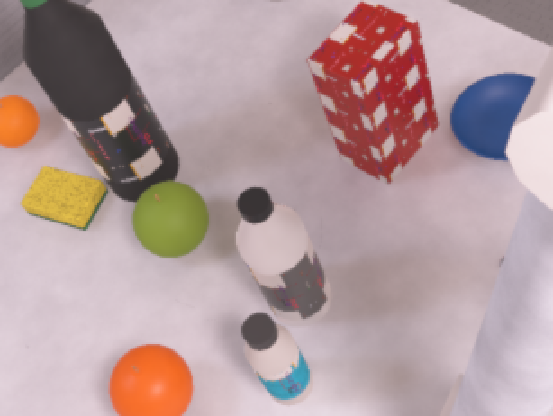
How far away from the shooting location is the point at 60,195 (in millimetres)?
1113

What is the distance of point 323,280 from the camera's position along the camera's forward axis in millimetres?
952

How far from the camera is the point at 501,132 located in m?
1.037

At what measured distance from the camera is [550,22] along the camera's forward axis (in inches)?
73.72

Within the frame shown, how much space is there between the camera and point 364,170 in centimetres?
105.2

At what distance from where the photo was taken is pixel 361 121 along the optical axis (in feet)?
3.156

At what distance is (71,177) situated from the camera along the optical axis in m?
1.124

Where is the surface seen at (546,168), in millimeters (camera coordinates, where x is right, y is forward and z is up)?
(91, 333, 14)

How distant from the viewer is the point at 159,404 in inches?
35.57

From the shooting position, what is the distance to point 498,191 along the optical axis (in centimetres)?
100.4
